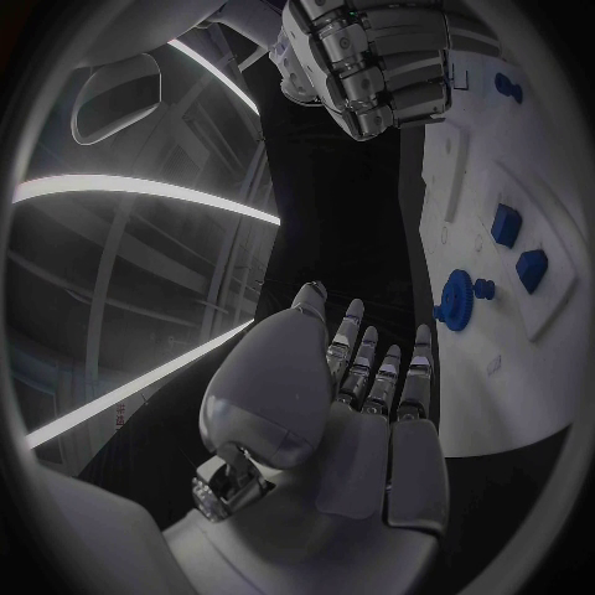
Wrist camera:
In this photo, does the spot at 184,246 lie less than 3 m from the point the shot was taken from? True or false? True.
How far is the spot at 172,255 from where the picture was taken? 1.69 m, roughly.
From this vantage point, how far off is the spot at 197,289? The depth is 2.03 m.
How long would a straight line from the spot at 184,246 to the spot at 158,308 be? Just about 0.71 m.
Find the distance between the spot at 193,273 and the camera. I'd say 1.95 m.
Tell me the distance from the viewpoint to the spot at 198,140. The depth is 1.72 m.
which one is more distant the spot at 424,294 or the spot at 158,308 The spot at 158,308, by depth.
